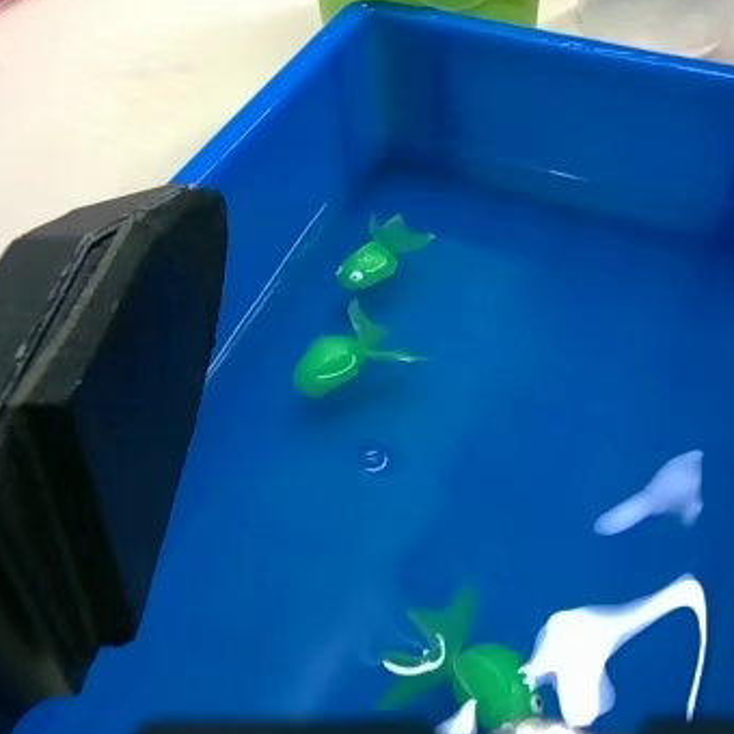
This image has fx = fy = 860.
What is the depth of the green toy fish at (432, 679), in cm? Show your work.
Physical size ≈ 3.2 cm
Endpoints: (383, 700), (509, 649)
Size in pixels = √((509 - 383)² + (700 - 649)²) = 136 px
Depth = focal length · physical size / size in pixels = 860 · 3.2 / 136 = 20.2 cm
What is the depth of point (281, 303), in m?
0.291
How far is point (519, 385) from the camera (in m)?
0.268
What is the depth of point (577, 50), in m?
0.295
